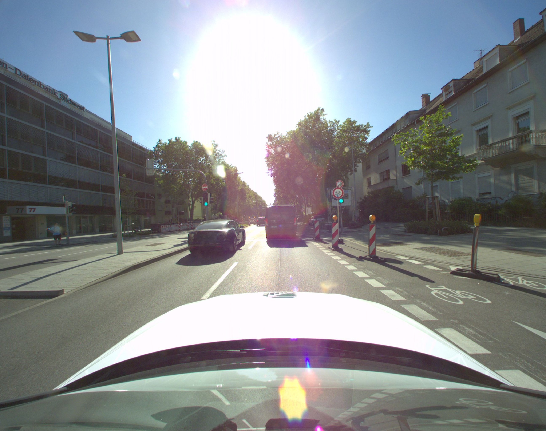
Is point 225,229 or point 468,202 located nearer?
point 225,229

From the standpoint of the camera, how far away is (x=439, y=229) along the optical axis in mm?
11394

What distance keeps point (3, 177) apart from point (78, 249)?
60.0ft

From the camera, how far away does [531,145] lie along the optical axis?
12397 mm

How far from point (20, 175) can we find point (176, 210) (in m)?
35.1

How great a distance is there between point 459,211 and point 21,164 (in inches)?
1686

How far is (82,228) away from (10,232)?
8152mm

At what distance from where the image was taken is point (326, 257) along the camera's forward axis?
23.2ft

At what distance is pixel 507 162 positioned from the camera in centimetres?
1483

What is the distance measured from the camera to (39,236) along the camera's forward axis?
23.6 m

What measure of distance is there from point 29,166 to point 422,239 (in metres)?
39.8

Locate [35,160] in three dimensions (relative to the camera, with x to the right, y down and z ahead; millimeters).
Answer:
(-28144, -6159, 23777)

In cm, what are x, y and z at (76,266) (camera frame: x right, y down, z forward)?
(-599, 155, 612)

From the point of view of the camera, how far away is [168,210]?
5391cm

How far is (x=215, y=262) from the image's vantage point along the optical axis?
22.8 feet

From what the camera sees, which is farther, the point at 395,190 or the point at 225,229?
the point at 395,190

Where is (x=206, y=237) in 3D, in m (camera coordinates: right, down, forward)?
(-2.66, 0.87, 7.70)

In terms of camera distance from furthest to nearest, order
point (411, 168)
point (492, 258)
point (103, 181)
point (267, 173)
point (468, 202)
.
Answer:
point (267, 173) > point (103, 181) > point (468, 202) > point (411, 168) > point (492, 258)

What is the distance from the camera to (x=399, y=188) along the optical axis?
27648 mm

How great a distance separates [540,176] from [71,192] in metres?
46.2

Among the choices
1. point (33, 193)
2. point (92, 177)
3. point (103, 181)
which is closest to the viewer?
point (33, 193)

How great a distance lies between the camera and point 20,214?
853 inches

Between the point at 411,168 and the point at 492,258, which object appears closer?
the point at 492,258
